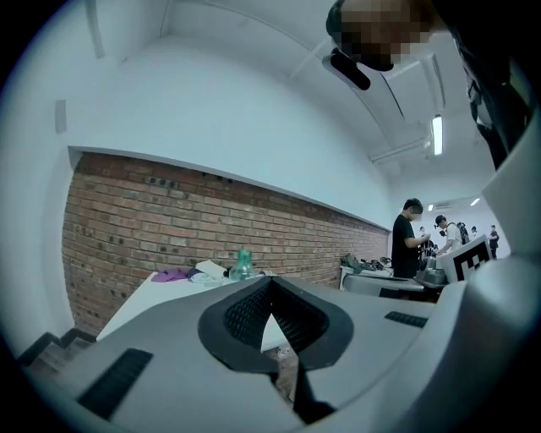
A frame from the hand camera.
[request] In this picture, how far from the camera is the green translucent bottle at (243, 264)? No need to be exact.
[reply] 56 centimeters.
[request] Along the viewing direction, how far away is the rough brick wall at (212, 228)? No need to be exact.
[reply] 82 centimeters.
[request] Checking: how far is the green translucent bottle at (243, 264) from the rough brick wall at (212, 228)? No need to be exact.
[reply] 39 centimeters.
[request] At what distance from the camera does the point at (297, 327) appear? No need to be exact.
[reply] 7 centimeters.
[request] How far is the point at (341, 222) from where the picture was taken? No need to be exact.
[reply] 154 centimeters.
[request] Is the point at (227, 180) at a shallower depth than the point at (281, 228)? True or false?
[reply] True.
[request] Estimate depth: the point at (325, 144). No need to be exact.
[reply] 130 centimeters.
